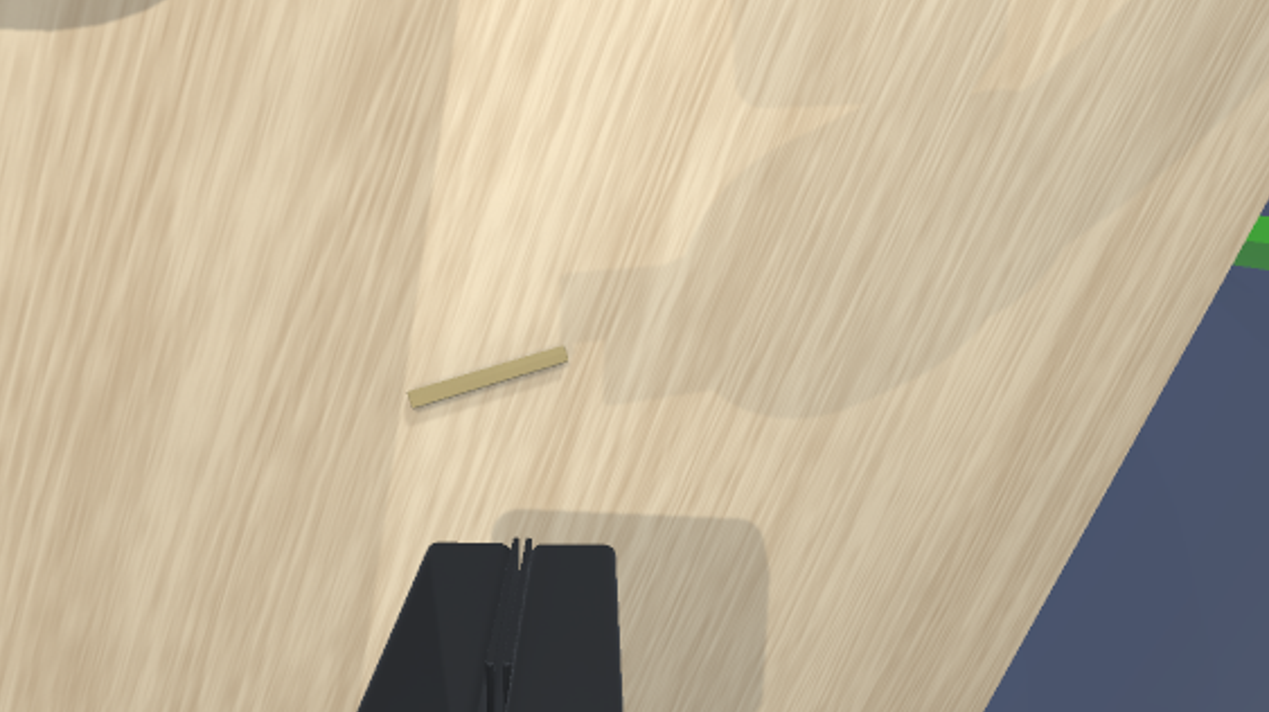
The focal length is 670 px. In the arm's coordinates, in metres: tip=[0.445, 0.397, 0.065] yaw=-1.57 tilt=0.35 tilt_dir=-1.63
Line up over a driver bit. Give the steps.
Driver bit: at (487, 377)
Spot straight below the gripper: (451, 418)
Gap right in the image ≈ 0.008 m
Gap up in the image ≈ 0.012 m
Image right, in the arm's axes = (cos(yaw), sin(yaw)) = (cos(-1.57), sin(-1.57)) = (0.001, -1.000)
Image up, in the arm's axes = (-sin(yaw), cos(yaw)) = (1.000, 0.001)
Move = gap right · image right + gap up · image up = 0.008 · (0.001, -1.000) + 0.012 · (1.000, 0.001) = (0.012, -0.008) m
Goal = tip + move = (0.445, 0.397) + (0.012, -0.008) = (0.457, 0.389) m
Length of the move = √(0.012² + (-0.008)²) = 0.014 m
Lined up already (within 0.02 m)? 0.014 < 0.02, so yes
